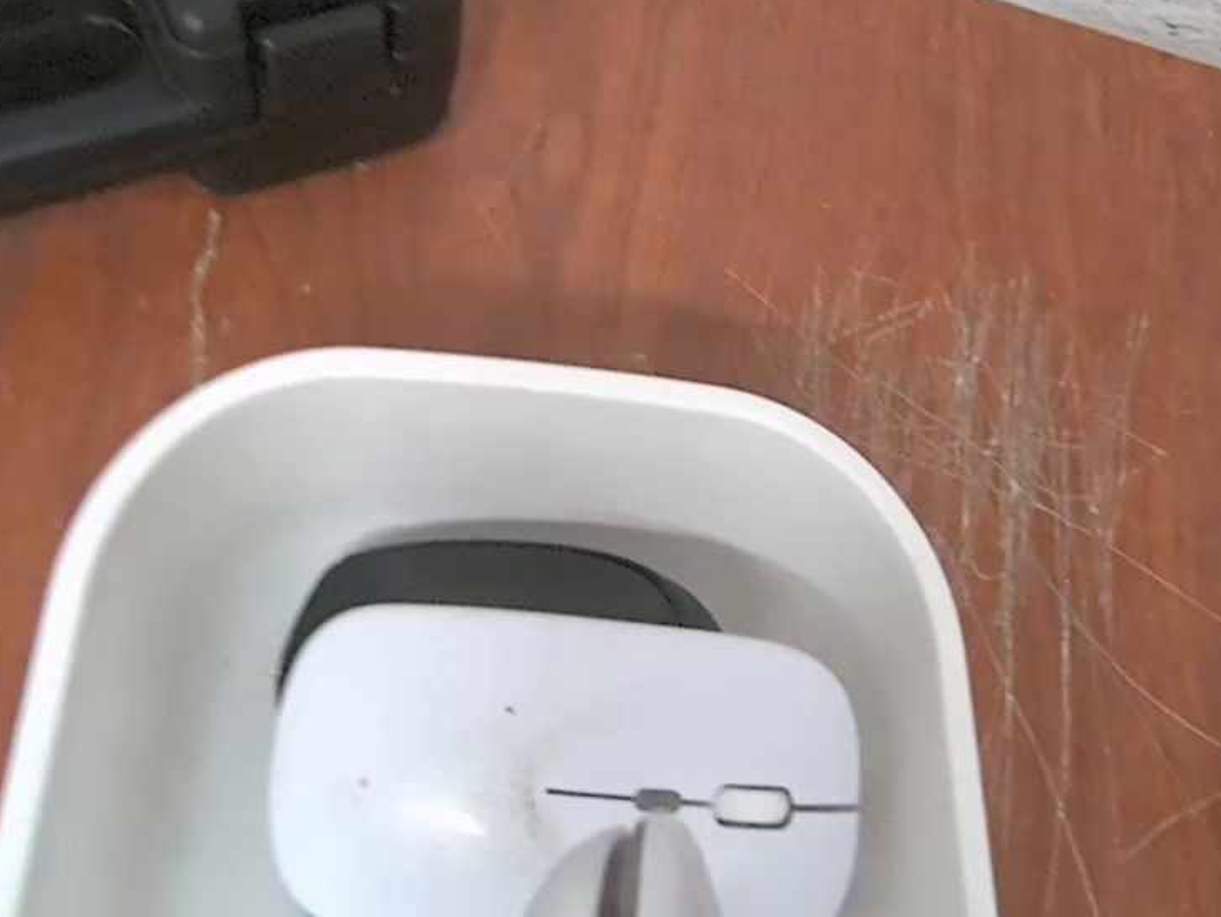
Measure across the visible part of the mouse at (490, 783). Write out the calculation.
Actual size ≈ 10.8 cm
Edges: (269, 766), (858, 813)
Apparent size = √((858 - 269)² + (813 - 766)²) = 591 px
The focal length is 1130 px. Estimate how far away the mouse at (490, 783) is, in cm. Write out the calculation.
Depth = focal length · actual size / apparent size = 1130 · 10.8 / 591 = 20.6 cm
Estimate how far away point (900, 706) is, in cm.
22.6
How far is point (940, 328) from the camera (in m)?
0.337
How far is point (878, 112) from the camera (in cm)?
36.8
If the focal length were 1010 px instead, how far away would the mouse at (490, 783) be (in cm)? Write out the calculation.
Depth = focal length · actual size / apparent size = 1010 · 10.8 / 591 = 18.5 cm
